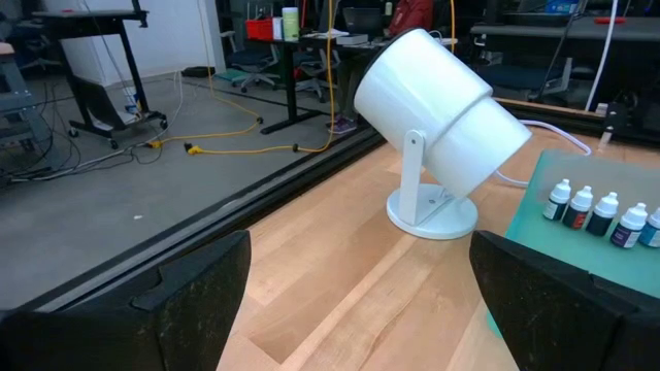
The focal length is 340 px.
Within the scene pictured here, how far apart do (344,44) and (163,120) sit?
5.118 ft

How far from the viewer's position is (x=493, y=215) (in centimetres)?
40.6

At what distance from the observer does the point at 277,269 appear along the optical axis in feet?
1.098

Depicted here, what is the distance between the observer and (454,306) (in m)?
0.294

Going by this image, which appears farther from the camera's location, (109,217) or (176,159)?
(176,159)

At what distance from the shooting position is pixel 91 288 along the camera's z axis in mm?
295

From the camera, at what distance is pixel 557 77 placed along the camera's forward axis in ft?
3.396

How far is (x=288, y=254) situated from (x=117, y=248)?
1.363 metres

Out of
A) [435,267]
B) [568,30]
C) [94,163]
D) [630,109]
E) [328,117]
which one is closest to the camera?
[435,267]

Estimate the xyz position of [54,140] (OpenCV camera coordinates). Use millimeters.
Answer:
(-1989, -344, 2355)

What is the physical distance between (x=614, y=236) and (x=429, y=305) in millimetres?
227

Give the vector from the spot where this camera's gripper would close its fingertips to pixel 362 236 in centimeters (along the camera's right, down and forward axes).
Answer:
(2.3, 3.5, 26.9)

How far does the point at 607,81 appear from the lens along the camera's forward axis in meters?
0.817

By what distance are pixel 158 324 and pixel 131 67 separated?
2804 millimetres

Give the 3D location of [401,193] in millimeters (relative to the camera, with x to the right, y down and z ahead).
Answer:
(75, 5, 363)

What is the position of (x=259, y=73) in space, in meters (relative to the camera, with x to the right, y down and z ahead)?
(-0.766, -1.201, 3.470)

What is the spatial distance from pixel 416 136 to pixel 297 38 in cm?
202.3

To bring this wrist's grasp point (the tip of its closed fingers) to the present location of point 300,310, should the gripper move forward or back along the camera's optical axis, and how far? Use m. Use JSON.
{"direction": "forward", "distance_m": 0.184}

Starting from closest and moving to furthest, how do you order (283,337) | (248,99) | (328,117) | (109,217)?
(283,337) → (109,217) → (328,117) → (248,99)

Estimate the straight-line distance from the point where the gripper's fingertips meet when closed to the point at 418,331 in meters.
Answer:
0.200

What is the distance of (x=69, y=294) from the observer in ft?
0.950

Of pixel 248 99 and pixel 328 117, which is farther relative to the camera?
pixel 248 99

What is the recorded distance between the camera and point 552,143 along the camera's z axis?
0.606 m

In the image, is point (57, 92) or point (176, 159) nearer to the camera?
point (176, 159)

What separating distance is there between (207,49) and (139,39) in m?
0.676

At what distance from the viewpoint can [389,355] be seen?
0.841 feet

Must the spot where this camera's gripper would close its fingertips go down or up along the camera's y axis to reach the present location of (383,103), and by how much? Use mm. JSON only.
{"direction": "up", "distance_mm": 101}
